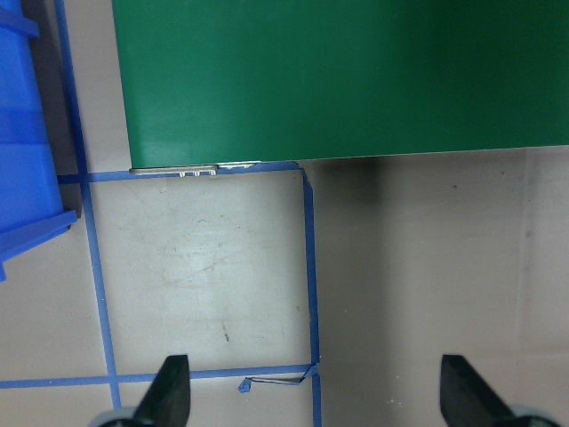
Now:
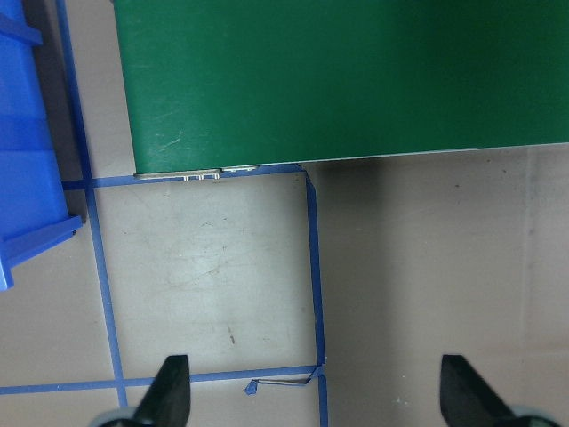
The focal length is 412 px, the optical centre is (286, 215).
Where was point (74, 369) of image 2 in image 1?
[66, 365]
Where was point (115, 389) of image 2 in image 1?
[108, 385]
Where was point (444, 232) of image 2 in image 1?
[441, 233]
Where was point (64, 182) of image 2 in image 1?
[59, 176]
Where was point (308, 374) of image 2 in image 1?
[302, 373]
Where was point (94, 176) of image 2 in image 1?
[90, 171]
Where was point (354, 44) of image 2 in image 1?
[353, 42]
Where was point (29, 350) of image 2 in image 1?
[22, 345]
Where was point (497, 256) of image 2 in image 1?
[494, 258]
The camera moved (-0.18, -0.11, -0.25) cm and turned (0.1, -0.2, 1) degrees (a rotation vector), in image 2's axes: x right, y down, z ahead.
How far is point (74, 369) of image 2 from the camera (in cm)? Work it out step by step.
Match in image 1: (66, 365)
Lens distortion: small
Corrected for the turn = (66, 365) rotated by (-0.1, 0.2, -1) degrees = (70, 369)
Parallax in x = 70 − 74 = -4 px, too small to triangulate
Depth by eye ≈ 48.1 cm
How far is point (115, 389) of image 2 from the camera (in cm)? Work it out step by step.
Match in image 1: (108, 385)
Lens distortion: small
Corrected for the turn = (108, 385) rotated by (-0.1, 0.2, -1) degrees = (113, 389)
Parallax in x = 113 − 115 = -2 px, too small to triangulate
Depth by eye ≈ 48.6 cm
